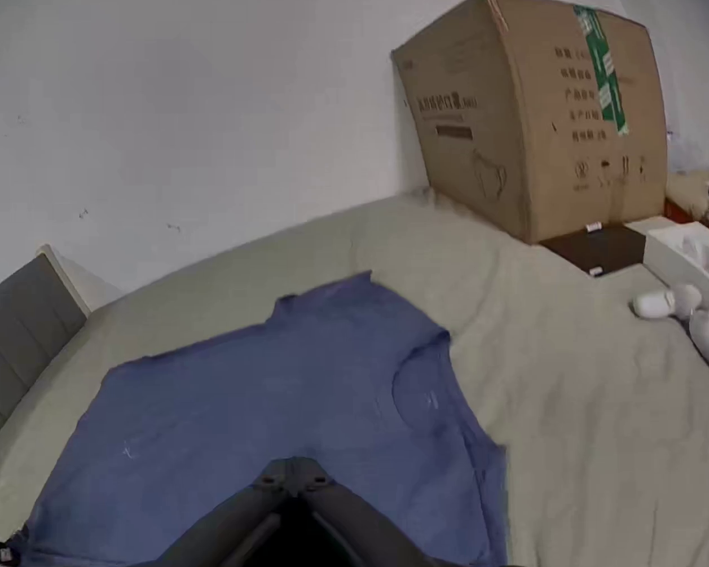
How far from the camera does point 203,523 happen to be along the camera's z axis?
5.6cm

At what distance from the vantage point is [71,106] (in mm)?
748

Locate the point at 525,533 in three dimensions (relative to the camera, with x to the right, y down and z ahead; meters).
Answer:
(0.159, 0.196, 0.191)

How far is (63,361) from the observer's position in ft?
2.361

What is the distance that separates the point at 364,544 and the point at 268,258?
0.896m

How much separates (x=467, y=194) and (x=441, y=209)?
8.7cm

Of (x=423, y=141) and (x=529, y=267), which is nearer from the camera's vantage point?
(x=529, y=267)

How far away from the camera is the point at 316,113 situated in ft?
3.235

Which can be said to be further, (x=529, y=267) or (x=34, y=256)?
(x=34, y=256)

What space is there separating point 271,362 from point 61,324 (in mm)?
1105

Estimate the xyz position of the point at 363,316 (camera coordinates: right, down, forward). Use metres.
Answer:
(0.015, 0.051, 0.510)

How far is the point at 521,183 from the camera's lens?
0.580 m

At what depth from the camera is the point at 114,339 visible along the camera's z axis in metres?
0.729

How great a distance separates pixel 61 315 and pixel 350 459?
131.6 cm

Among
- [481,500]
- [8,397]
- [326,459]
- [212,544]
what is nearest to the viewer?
[212,544]

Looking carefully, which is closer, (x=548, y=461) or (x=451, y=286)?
(x=548, y=461)

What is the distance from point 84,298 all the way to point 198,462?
1.270 metres

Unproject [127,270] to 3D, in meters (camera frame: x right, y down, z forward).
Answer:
(-0.909, -0.082, 1.077)

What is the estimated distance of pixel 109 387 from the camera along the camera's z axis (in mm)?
506

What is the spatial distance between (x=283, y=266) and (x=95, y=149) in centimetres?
88.0

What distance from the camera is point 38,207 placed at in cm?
85.7

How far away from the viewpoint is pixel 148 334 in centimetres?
69.1

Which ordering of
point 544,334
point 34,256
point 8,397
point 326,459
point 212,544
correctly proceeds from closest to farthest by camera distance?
point 212,544 < point 326,459 < point 544,334 < point 8,397 < point 34,256
